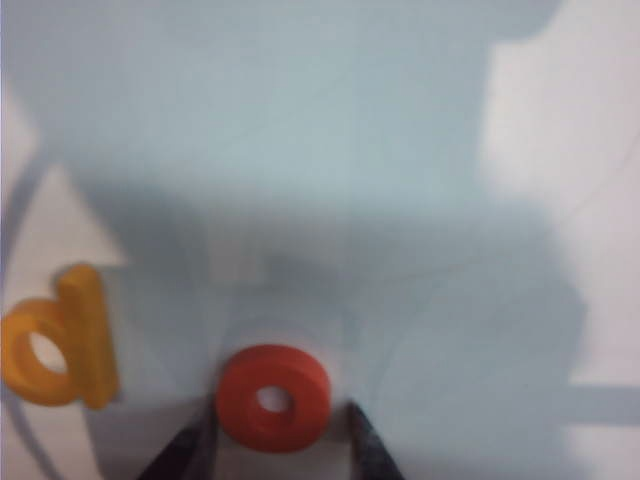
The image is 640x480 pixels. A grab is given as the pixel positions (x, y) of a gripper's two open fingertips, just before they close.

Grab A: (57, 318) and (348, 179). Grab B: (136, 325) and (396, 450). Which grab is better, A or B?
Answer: B

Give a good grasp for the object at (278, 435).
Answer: [[166, 371], [382, 407]]

